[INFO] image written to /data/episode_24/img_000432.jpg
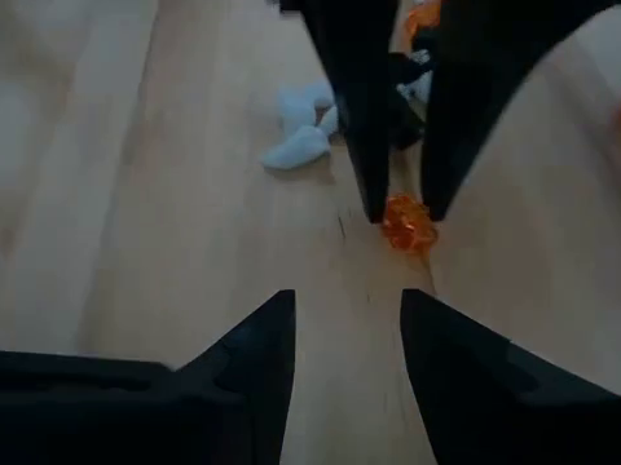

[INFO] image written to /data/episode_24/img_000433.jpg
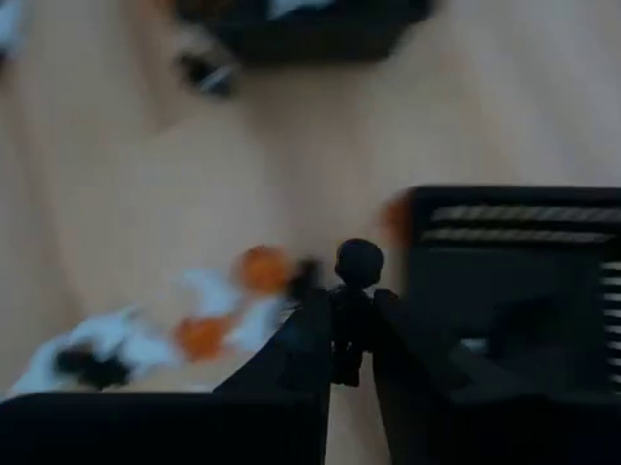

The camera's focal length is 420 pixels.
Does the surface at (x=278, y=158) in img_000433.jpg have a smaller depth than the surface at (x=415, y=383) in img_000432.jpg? no
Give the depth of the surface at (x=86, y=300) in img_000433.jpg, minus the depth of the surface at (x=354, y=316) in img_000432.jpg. 6 cm
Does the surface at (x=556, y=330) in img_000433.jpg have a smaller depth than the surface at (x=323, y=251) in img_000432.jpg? no
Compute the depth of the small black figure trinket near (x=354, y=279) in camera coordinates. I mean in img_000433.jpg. 10 cm
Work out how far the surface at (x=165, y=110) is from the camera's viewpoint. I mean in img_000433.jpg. 23 cm
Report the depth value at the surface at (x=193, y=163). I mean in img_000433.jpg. 22 cm
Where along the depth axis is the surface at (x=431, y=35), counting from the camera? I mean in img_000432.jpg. 21 cm
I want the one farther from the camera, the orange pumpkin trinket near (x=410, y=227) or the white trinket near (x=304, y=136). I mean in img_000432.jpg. the white trinket
